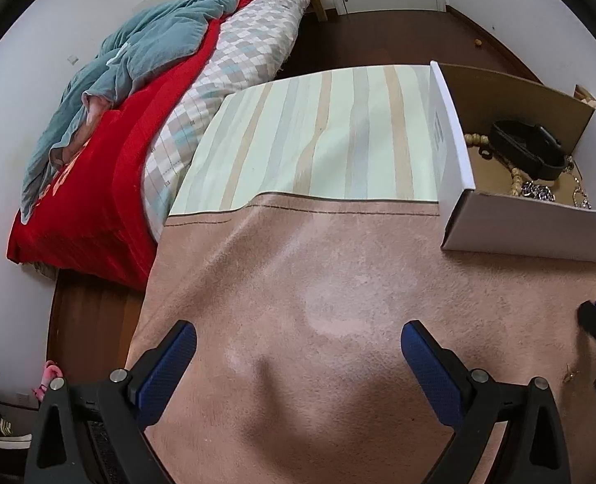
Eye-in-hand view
(1) What distance separates the striped mat @ column 316, row 142 from the camera?
Solution: 21.2 centimetres
(2) Which object lies further away from the lens, pixel column 221, row 102 or the box @ column 452, row 154?
Solution: pixel column 221, row 102
(3) What depth does the camera see the bed @ column 139, row 105 at?
Solution: 31.2 centimetres
(4) checking depth order, pixel column 134, row 368 or pixel column 199, row 222 nearer the camera?
Solution: pixel column 134, row 368
